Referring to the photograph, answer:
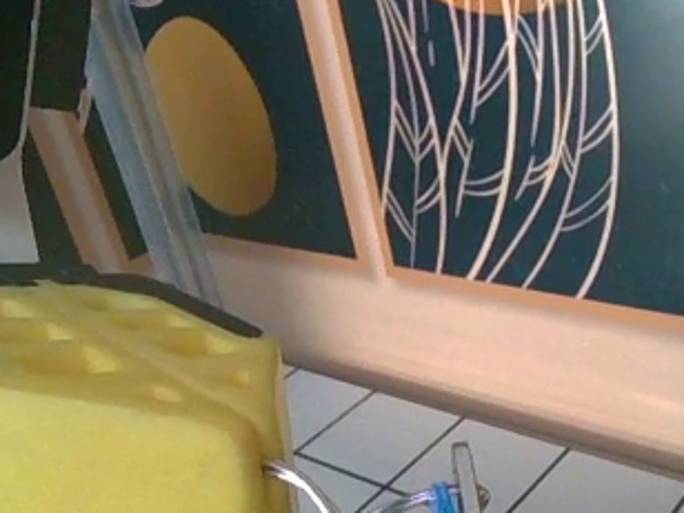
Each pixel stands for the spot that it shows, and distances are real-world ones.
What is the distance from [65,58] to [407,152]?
49.9cm

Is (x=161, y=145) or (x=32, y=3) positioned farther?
(x=161, y=145)

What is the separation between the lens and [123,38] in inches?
33.08

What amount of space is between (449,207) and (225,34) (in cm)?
24.6

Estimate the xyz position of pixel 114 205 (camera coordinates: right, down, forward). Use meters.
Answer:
(-0.214, -0.046, 0.883)

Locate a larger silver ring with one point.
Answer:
(318, 503)

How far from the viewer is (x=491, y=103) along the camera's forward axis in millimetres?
592

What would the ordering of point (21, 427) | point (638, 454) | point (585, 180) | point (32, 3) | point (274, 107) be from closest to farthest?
point (21, 427), point (32, 3), point (585, 180), point (638, 454), point (274, 107)

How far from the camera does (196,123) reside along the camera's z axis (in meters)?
0.837

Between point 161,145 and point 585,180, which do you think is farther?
point 161,145

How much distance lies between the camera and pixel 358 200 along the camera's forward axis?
72.6 cm

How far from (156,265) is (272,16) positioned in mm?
311

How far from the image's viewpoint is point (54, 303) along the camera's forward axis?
0.448 ft

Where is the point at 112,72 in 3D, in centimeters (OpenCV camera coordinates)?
(-20.3, -16.3, 84.6)

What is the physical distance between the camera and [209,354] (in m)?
0.125

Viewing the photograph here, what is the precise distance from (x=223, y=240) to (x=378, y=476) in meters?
0.325

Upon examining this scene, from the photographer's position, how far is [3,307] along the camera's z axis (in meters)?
0.133

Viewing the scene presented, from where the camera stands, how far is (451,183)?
647 millimetres
